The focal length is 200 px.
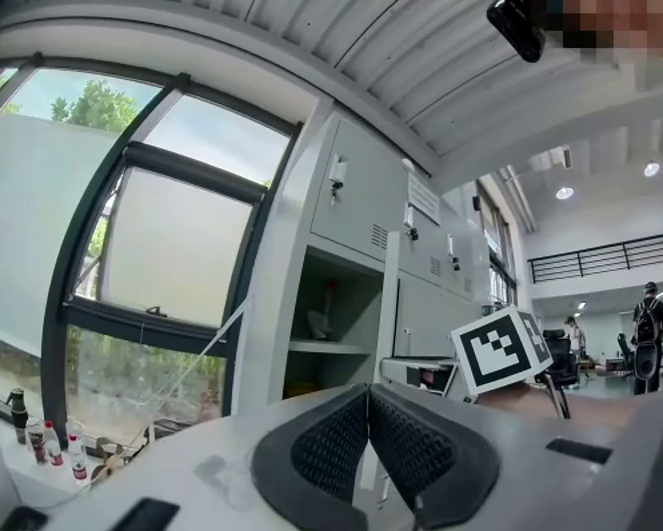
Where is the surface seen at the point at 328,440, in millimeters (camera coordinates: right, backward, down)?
(-3, -66, 72)

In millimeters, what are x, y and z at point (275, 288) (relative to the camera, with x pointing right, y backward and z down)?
(-128, -457, 52)

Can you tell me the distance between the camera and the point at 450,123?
53.31 inches

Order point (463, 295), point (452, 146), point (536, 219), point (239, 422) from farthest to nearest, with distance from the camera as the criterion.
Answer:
1. point (536, 219)
2. point (452, 146)
3. point (463, 295)
4. point (239, 422)

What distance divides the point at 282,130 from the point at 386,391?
5.573 ft

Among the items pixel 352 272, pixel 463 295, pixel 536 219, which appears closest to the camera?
pixel 352 272

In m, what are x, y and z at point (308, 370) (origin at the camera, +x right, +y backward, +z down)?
(-0.100, -0.753, 0.420)

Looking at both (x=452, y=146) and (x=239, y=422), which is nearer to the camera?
(x=239, y=422)

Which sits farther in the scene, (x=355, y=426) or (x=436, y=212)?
(x=436, y=212)

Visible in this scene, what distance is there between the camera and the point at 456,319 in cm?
70.3

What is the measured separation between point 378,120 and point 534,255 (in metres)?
6.68

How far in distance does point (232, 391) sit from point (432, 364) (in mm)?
987

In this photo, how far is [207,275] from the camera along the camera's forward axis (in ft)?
3.38

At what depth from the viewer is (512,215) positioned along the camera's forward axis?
14.079ft

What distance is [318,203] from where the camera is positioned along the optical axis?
47.7cm

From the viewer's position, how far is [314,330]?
685 millimetres

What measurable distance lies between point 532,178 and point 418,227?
5.96 meters

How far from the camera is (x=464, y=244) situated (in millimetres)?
873

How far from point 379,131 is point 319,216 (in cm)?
145.0

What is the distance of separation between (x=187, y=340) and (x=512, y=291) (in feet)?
20.18

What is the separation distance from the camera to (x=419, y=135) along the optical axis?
1.57 metres

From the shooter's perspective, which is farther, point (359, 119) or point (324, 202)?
point (359, 119)

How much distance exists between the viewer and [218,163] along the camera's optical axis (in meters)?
1.13
